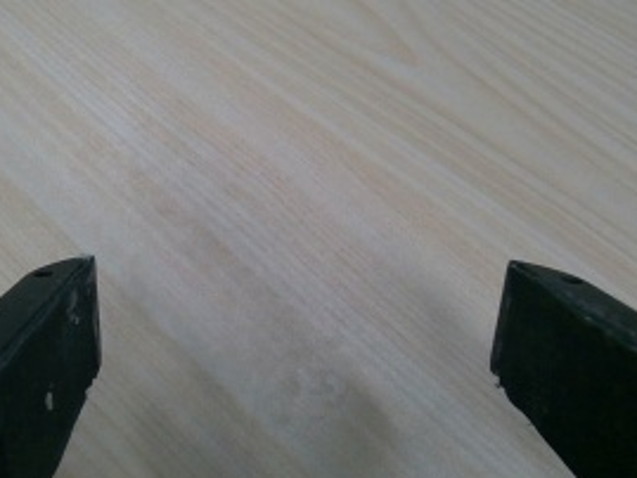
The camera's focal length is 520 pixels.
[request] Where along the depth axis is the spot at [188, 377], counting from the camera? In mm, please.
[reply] Roughly 117mm.
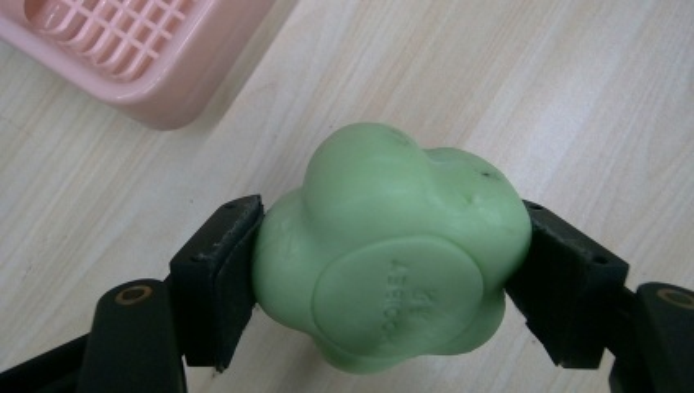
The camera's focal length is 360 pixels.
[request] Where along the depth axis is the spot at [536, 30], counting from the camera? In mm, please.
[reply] Roughly 163mm.
